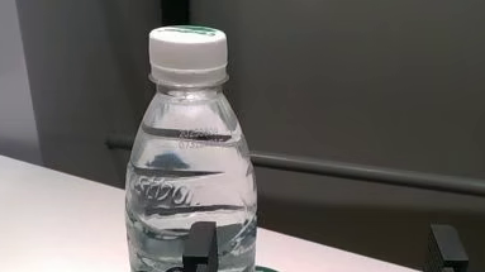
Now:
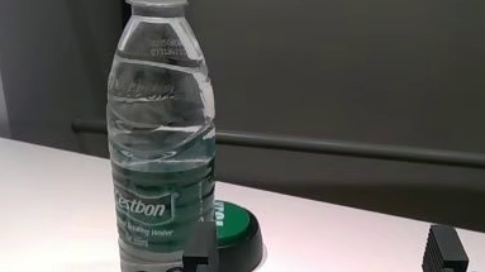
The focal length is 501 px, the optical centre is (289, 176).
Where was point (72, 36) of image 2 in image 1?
[109, 48]
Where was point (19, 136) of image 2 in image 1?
[48, 163]
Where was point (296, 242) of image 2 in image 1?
out of view
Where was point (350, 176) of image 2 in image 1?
[397, 199]
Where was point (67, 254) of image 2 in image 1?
out of view
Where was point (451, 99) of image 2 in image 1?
out of view
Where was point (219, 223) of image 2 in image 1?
out of view
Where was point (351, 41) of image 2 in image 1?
[406, 56]
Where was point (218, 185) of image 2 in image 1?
[256, 232]
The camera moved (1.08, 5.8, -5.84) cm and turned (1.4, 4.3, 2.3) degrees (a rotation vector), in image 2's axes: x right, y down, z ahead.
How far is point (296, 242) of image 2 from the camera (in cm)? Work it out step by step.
Match in image 1: out of view, so can't triangulate
Depth by eye ~ 43.9 cm
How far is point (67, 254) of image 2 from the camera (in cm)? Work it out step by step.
Match in image 1: out of view, so can't triangulate
Depth by eye ~ 39.9 cm
